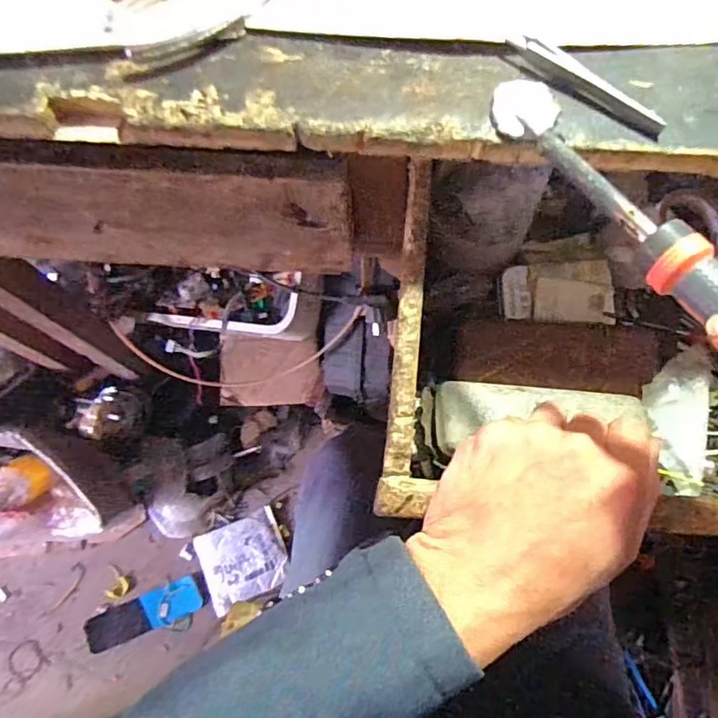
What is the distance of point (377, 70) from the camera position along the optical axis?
0.889 feet

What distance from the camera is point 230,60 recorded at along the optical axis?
10.81 inches

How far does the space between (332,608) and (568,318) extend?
0.862 ft

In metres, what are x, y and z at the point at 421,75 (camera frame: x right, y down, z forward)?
(0.034, -0.142, 0.269)

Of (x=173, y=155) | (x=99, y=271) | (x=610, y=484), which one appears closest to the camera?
(x=610, y=484)

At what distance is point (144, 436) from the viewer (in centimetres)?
95.7

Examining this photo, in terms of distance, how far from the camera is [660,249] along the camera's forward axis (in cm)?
20.2

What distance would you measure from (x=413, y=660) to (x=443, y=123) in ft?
0.807

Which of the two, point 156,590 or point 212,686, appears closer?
point 212,686

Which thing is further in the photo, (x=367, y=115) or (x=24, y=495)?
(x=24, y=495)

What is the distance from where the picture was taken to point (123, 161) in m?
0.331

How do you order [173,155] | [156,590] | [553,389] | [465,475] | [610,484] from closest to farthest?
[610,484]
[465,475]
[173,155]
[553,389]
[156,590]

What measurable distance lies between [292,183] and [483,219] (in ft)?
0.461

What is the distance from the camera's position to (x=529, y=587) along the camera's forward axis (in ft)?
0.812

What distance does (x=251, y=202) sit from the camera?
369mm

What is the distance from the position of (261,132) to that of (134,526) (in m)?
0.872

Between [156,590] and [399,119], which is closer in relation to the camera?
[399,119]

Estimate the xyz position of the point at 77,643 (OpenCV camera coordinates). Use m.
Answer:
(-0.432, 0.447, 0.948)

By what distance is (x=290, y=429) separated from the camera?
1048 millimetres

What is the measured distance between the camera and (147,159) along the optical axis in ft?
1.080

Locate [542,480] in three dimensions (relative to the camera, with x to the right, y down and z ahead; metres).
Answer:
(0.088, 0.056, 0.251)

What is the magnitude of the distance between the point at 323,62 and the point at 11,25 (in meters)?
0.151

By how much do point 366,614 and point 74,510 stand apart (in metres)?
0.753
